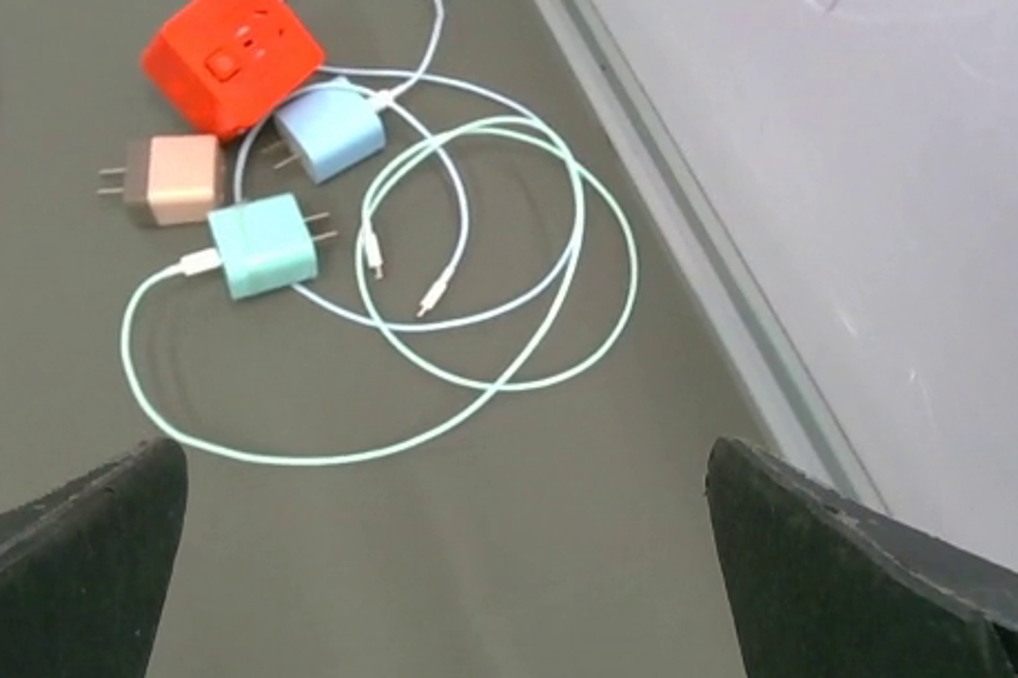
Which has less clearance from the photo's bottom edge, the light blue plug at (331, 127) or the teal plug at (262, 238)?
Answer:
the teal plug
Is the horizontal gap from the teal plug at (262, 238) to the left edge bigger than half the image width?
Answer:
no
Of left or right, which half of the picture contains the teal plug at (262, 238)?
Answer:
left
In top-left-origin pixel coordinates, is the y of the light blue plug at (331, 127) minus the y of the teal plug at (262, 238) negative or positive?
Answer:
negative
